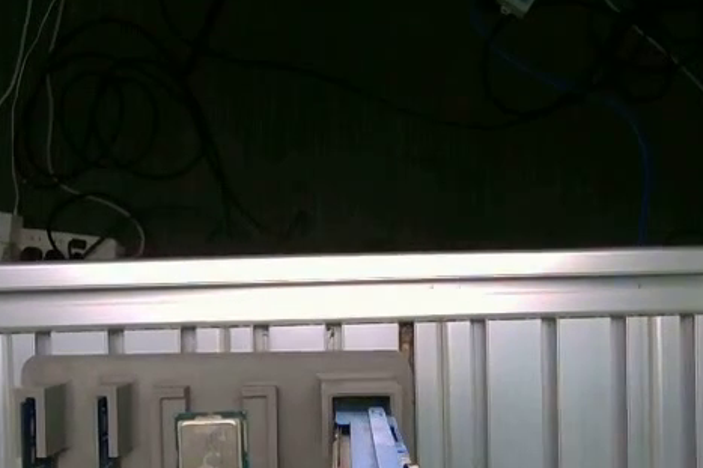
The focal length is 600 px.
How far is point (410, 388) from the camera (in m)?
0.326
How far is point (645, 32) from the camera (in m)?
1.150
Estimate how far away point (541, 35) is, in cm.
114.7
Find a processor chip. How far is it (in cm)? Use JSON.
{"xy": [209, 440], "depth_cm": 30.7}
